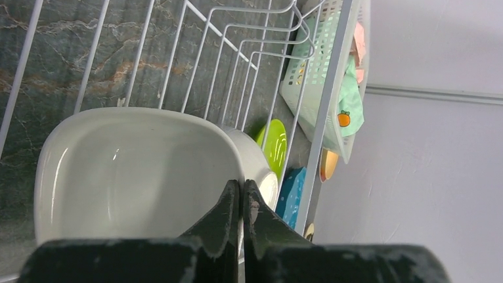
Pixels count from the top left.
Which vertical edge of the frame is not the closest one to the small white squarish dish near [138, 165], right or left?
Right
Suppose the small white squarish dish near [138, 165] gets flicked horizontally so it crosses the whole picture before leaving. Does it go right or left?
Right
